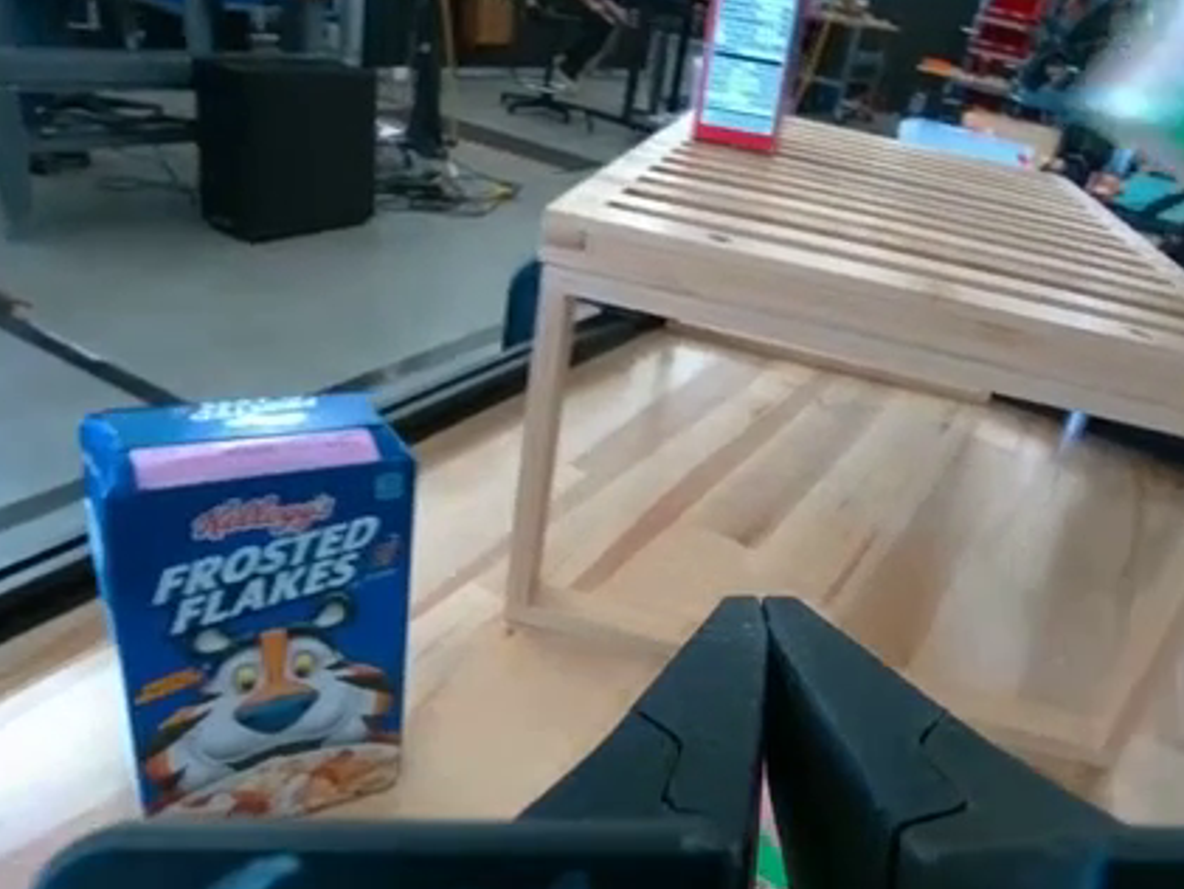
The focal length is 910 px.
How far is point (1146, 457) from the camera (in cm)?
65.8
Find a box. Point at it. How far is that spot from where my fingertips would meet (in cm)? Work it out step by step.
Where the fingertips would meet: pixel (771, 643), depth: about 11.0 cm
Box: pixel (246, 490), depth: about 21.3 cm
Ahead = object depth - fingertip depth = 21.3 - 11.0 = 10.3 cm
Right of the fingertips: about -11.4 cm
Down from the fingertips: about -1.7 cm
Total distance = sqrt(ahead^2 + right^2 + down^2) = sqrt(10.3^2 + (-11.4)^2 + (-1.7)^2) = 15.5 cm
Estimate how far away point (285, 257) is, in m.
3.156
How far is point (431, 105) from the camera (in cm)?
440.8
